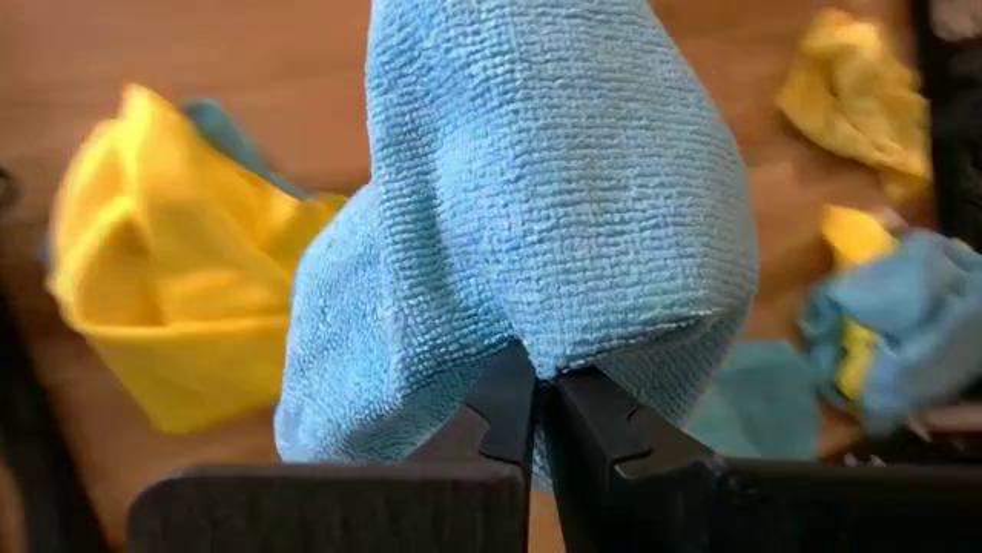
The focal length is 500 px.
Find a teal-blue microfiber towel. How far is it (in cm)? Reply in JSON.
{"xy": [543, 228], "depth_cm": 9.3}
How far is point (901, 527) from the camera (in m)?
0.036
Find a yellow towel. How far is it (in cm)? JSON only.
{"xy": [181, 237], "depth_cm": 28.5}
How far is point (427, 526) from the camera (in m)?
0.035
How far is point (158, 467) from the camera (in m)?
0.338
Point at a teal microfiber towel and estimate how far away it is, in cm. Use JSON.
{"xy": [909, 294], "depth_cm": 43.9}
